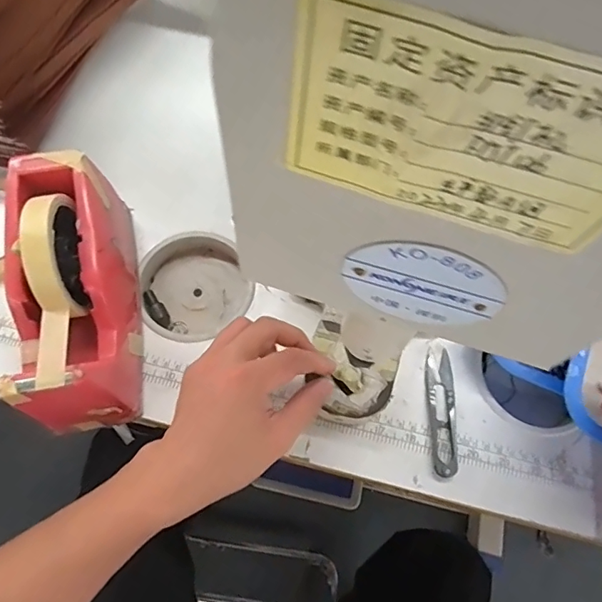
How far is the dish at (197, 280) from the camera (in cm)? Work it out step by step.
Endpoints: (140, 285), (254, 285)
Actual size ≈ 10.9 cm
Size in the image = 254 − 140 = 114 px
Focal length ≈ 480 px
Depth = focal length × actual size / size in the image = 480 × 10.9 / 114 = 45.9 cm
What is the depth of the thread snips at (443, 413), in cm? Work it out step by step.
Endpoints: (441, 348), (449, 478)
Actual size ≈ 11.0 cm
Size in the image = √((449 − 441)² + (478 − 348)²) = 130 px
Depth = focal length × actual size / size in the image = 480 × 11.0 / 130 = 40.6 cm
